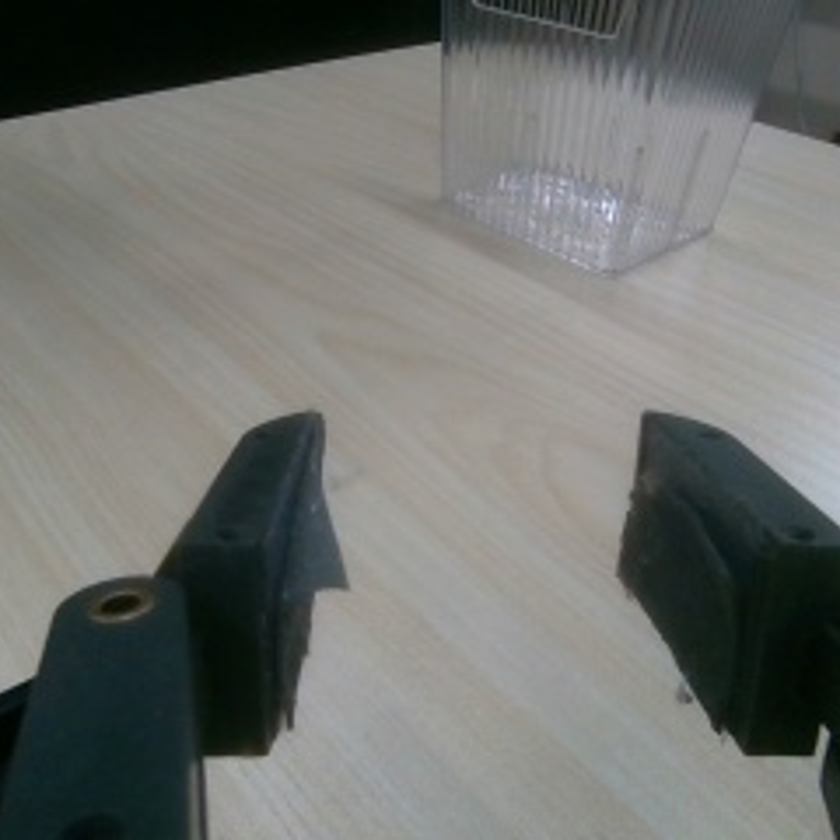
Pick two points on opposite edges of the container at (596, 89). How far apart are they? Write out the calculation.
True span ≈ 12.1 cm
Edges: (442, 136), (743, 136)
Span in the image = 743 − 442 = 301 px
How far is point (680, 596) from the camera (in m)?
0.085
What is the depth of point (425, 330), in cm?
26.4
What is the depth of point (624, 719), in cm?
15.4
